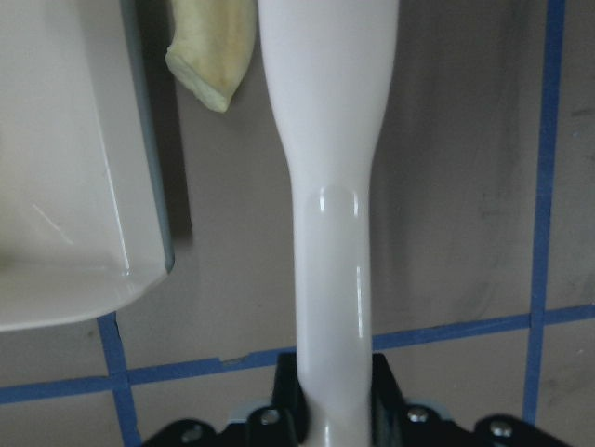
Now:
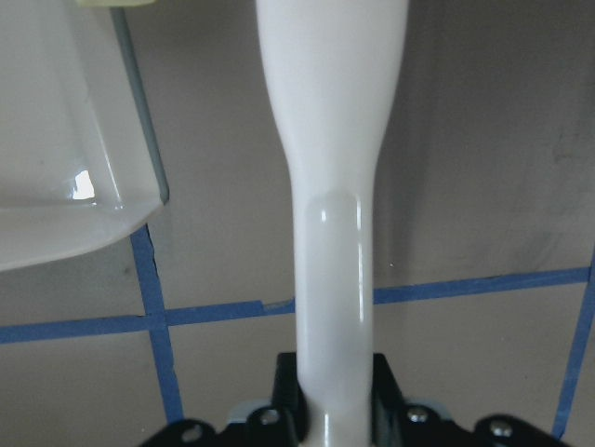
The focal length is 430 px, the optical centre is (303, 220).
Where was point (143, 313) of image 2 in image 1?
[106, 373]
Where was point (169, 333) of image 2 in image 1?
[132, 393]
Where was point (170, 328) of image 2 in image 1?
[133, 387]
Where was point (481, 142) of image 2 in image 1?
[411, 203]
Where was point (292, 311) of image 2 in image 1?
[249, 367]
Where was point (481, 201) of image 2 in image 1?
[417, 256]
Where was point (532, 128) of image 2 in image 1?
[456, 189]
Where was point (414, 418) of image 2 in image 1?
on the gripper
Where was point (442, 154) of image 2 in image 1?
[377, 215]
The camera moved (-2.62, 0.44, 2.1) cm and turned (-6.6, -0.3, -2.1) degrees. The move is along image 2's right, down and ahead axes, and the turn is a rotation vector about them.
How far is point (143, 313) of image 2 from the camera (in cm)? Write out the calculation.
Match in image 1: (106, 373)
Lens distortion: small
With the camera's turn undone = (106, 373) rotated by (6.6, 0.3, 2.1) degrees = (111, 312)
Parallax in x = 111 - 143 = -32 px
Pixels from centre = 111 - 303 = -192 px
Depth = (focal length * move right - pixels from centre * move ahead) / parallax = (430 * (-2.62) - (-192) * 2.1) / (-32) = (-1126.6 - (-403.2)) / (-32) = -723.4 / (-32) = 22.6 cm
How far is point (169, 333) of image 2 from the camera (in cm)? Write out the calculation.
Match in image 1: (132, 393)
Lens distortion: small
With the camera's turn undone = (132, 393) rotated by (6.6, 0.3, 2.1) degrees = (136, 332)
Parallax in x = 136 - 169 = -33 px
Pixels from centre = 136 - 303 = -167 px
Depth = (focal length * move right - pixels from centre * move ahead) / parallax = (430 * (-2.62) - (-167) * 2.1) / (-33) = (-1126.6 - (-350.7)) / (-33) = -775.9 / (-33) = 23.5 cm
